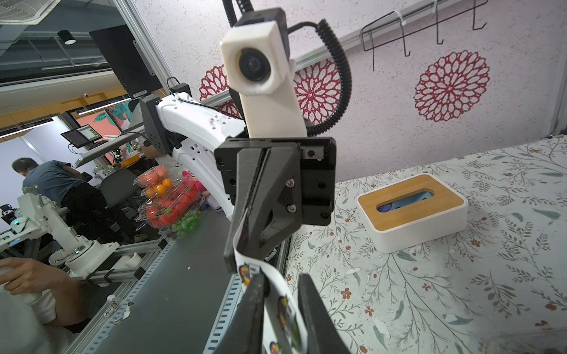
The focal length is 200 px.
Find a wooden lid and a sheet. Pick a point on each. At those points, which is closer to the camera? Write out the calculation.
Wooden lid: pixel (411, 208), depth ≈ 40.6 cm
Sheet: pixel (287, 309), depth ≈ 7.8 cm
Compare the depths: 7.8 < 40.6
Answer: sheet
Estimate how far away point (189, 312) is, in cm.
47.8
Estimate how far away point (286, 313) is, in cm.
7.9
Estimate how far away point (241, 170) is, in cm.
13.1
